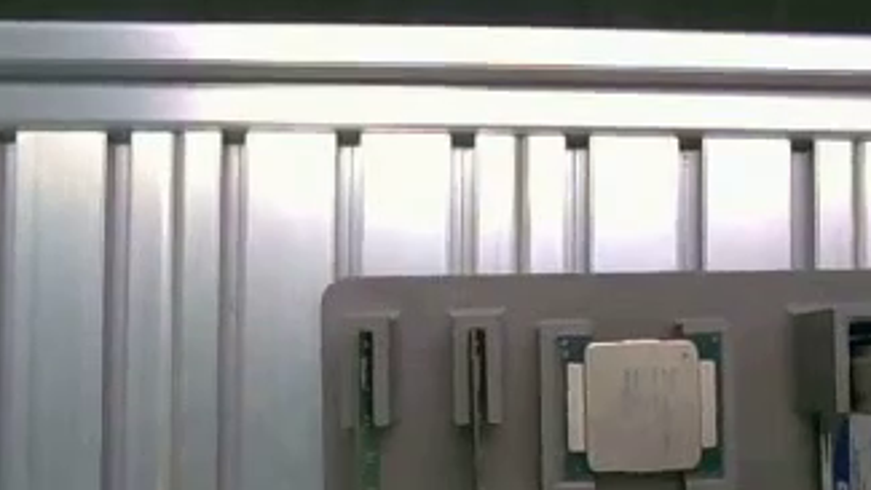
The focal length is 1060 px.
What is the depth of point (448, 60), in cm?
36.8
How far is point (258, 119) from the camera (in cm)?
36.5
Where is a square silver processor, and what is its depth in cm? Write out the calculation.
Location: (644, 386)
Edges: (572, 406), (714, 406)
Size in pixels = 714 - 572 = 142 px
Real size: about 4.7 cm
Depth = focal length * real size / size in pixels = 1060 * 4.7 / 142 = 35.1 cm
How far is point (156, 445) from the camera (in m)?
0.360
